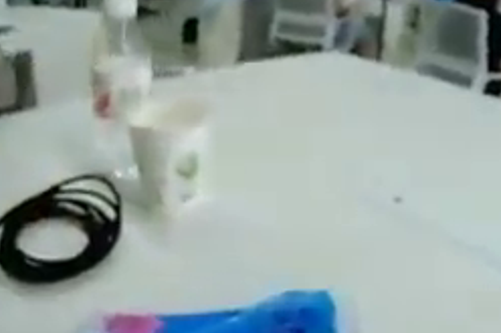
1. Is the paper cup at <170, 130> most distant from the left or right edge of the photo?
right
2. I want a half-size crop that includes the paper cup at <170, 130>. Which half do I discard, left or right?
right
